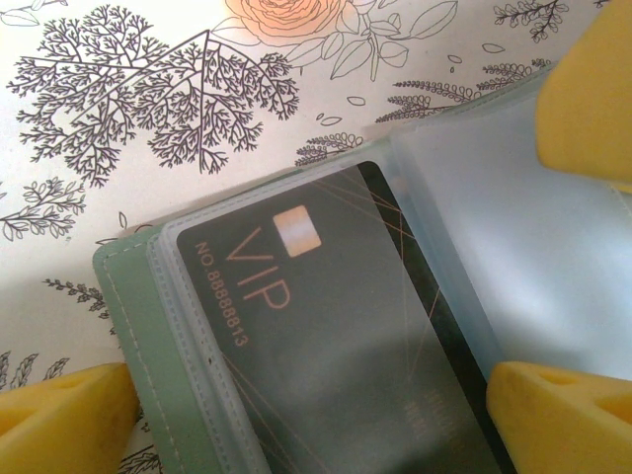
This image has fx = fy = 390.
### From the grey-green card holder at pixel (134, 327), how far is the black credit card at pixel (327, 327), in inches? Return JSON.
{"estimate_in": 2}

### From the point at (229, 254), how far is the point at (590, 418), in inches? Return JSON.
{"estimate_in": 3}

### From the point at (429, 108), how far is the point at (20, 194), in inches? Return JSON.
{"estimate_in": 5}

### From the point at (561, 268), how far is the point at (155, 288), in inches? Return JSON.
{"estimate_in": 4}

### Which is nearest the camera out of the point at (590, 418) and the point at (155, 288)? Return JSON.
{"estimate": "point at (590, 418)"}

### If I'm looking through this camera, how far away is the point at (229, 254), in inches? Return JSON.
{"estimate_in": 4}

